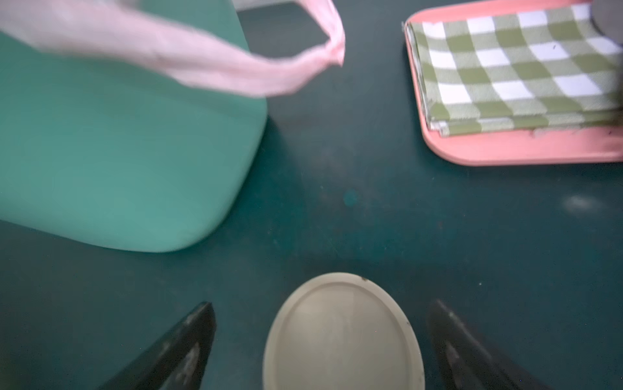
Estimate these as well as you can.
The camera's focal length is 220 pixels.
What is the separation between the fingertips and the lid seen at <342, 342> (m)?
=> 0.033 m
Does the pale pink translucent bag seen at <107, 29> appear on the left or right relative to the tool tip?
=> left
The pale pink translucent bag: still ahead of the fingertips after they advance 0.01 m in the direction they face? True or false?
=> true
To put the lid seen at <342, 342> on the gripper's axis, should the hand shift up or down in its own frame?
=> down
